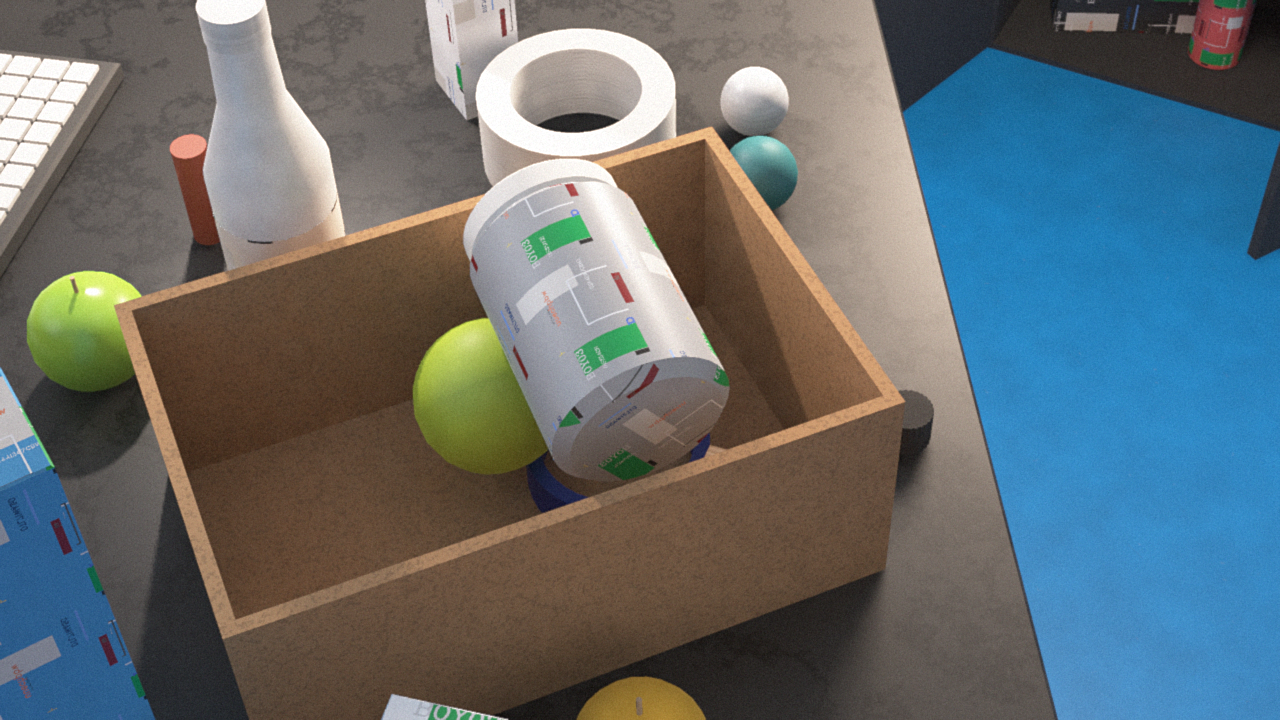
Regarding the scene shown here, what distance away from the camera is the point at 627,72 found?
1087 mm

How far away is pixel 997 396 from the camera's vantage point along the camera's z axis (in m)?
2.014

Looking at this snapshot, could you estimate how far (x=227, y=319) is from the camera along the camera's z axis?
880 millimetres

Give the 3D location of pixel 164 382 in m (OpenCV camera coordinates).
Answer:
(-0.226, 0.011, 0.892)

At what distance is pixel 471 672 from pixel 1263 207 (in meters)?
1.524

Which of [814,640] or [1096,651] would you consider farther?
[1096,651]

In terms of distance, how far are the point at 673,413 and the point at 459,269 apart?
0.561ft

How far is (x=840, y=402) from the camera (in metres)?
0.859

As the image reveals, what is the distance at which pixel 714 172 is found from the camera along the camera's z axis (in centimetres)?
92.7

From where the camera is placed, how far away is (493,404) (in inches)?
33.63

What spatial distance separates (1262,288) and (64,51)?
142.1cm

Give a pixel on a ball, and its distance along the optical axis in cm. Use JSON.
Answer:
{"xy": [768, 168], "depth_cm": 103.2}

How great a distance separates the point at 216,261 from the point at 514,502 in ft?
0.817

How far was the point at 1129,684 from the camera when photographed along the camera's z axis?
1765 mm

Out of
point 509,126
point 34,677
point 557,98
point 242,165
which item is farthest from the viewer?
point 557,98

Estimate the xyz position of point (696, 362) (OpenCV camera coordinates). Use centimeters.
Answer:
(2.4, 0.1, 78.4)

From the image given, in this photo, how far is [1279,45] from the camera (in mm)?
2396

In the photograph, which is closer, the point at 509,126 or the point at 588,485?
the point at 588,485
